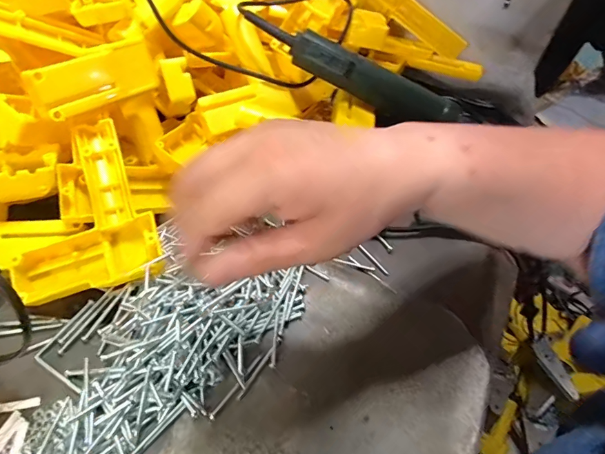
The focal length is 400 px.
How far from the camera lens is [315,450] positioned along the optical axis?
29.6 cm

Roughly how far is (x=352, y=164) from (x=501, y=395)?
39.38 inches

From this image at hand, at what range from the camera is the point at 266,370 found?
0.33m

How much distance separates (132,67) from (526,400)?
109.6 centimetres

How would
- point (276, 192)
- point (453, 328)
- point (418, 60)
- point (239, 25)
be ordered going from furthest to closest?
point (418, 60) → point (239, 25) → point (453, 328) → point (276, 192)

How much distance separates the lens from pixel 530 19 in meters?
0.47

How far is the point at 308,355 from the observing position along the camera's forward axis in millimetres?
337

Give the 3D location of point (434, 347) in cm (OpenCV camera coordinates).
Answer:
(11.2, 10.1, 34.9)

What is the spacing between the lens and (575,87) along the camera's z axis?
3.592 ft

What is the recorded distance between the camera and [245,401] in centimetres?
31.2

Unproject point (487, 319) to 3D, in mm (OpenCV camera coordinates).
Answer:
(179, 89, 395)

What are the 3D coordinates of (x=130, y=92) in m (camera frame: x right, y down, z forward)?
(-0.162, -0.127, 0.370)

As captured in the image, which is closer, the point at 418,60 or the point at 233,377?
the point at 233,377

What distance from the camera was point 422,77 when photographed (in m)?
0.55

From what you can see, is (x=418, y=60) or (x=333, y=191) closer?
(x=333, y=191)

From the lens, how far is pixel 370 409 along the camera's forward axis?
0.32 metres

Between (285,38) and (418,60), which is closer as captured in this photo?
(285,38)

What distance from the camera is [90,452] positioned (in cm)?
28.3

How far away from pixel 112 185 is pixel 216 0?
268 millimetres

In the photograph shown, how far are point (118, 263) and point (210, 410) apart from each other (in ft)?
0.47

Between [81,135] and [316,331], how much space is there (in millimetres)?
272

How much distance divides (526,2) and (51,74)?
0.51 m

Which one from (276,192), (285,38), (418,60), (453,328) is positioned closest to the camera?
(276,192)
